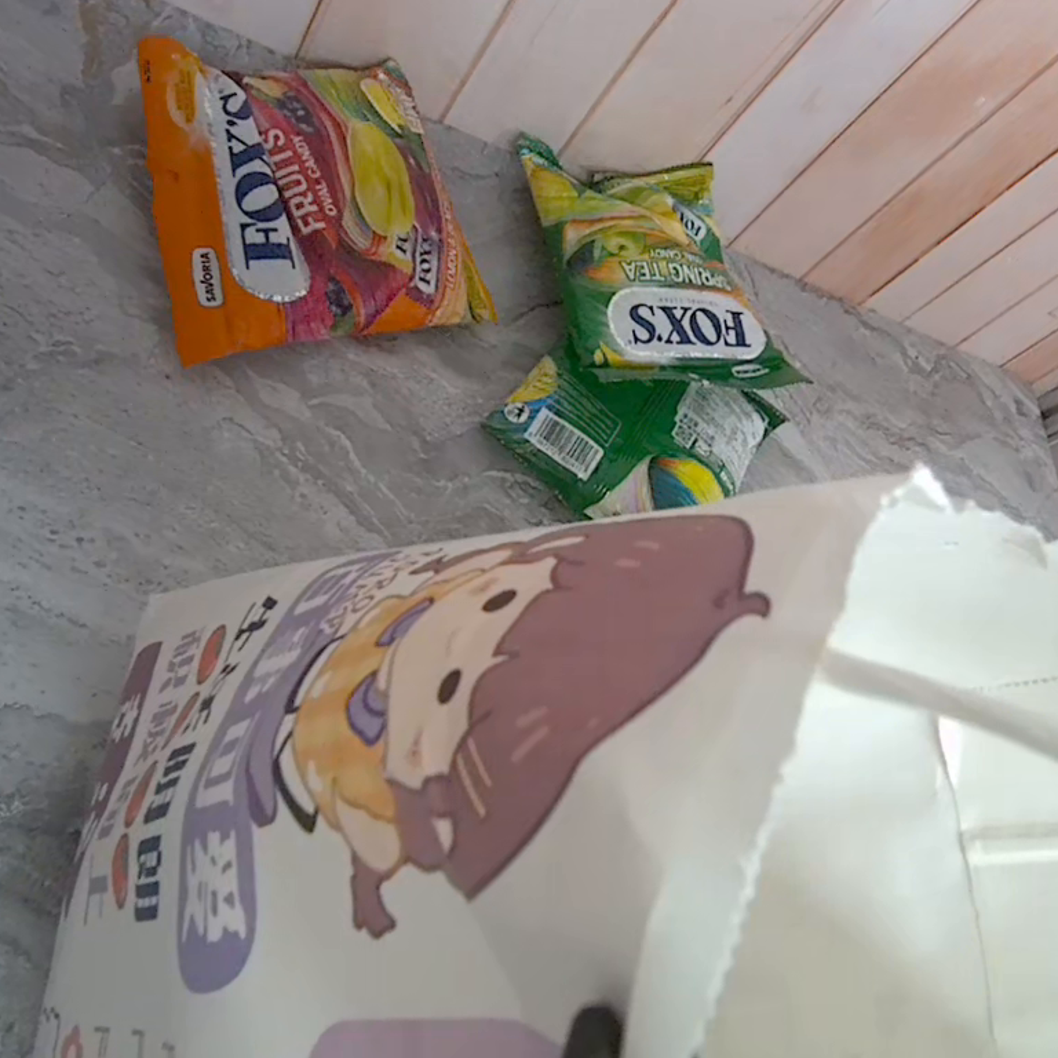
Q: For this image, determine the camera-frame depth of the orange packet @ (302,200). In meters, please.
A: 0.389 meters
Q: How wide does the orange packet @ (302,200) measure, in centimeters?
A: 12.4 centimeters
